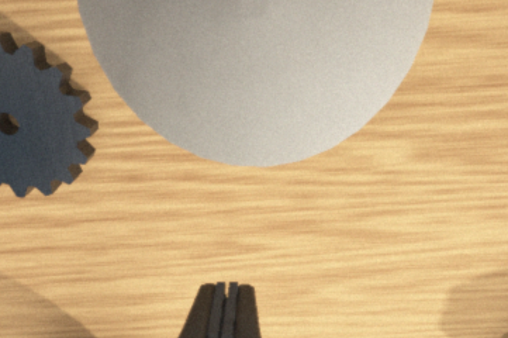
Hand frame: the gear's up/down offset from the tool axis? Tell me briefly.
Should be 1.7 inches up.
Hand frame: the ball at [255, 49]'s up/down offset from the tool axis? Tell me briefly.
Should be 2.5 inches up.
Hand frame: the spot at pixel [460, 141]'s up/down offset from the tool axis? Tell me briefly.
Should be 1.0 inches up.
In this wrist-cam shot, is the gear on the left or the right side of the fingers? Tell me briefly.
The gear? left.
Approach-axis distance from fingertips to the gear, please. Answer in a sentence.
The gear is 1.7 inches ahead.
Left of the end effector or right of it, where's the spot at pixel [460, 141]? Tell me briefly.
Confirmed: right.
